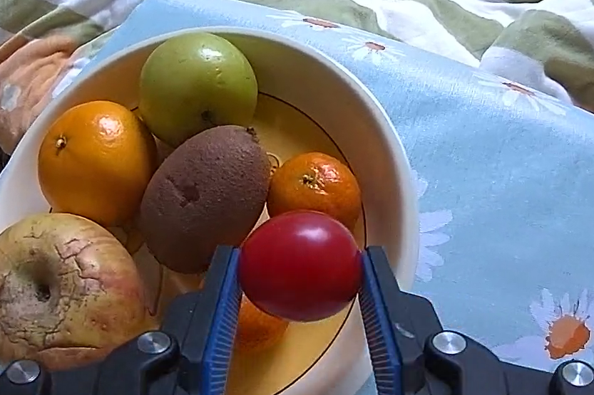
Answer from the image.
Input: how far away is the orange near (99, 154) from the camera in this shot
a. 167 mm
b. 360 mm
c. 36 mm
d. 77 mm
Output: a
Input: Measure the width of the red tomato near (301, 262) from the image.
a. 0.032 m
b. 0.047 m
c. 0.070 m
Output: a
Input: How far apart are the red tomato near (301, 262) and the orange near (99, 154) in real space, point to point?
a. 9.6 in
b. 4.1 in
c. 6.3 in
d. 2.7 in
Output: b
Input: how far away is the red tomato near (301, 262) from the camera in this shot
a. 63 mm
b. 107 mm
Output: b
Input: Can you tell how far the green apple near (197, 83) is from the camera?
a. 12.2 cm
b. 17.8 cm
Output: b
